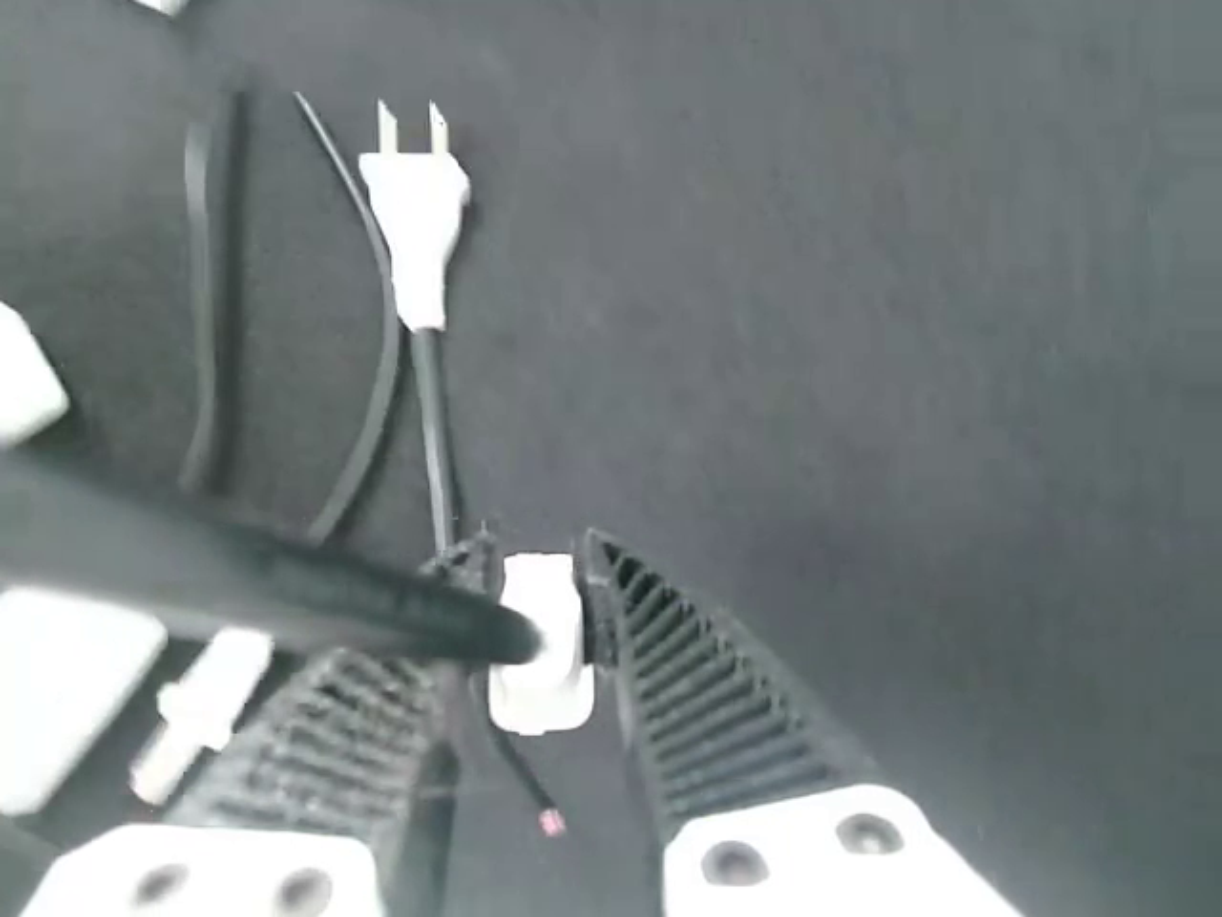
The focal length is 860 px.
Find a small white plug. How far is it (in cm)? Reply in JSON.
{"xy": [417, 190], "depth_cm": 21.4}
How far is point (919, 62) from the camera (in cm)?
23.2
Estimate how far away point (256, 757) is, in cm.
8.7
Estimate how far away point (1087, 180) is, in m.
0.225
